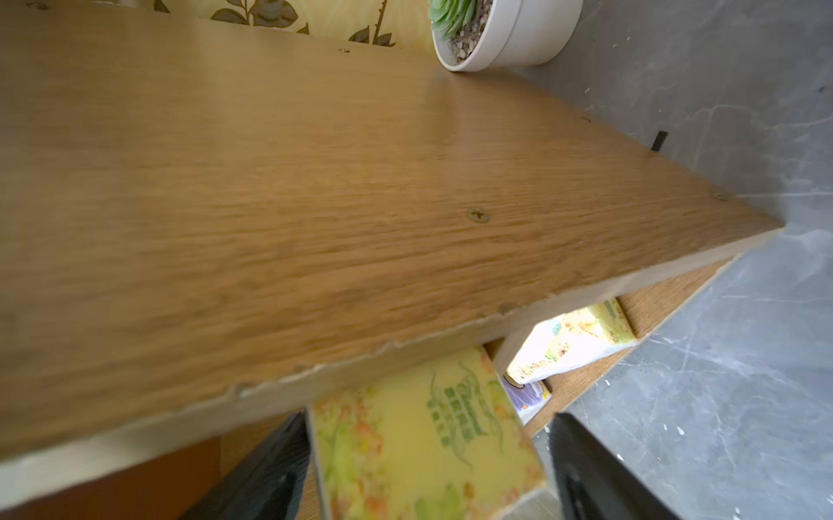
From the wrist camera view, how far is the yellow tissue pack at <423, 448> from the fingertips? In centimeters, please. 3.5cm
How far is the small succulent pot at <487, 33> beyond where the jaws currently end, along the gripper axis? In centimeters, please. 17.5cm
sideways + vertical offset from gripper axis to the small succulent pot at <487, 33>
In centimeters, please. Right: 3.9cm, up: 12.8cm
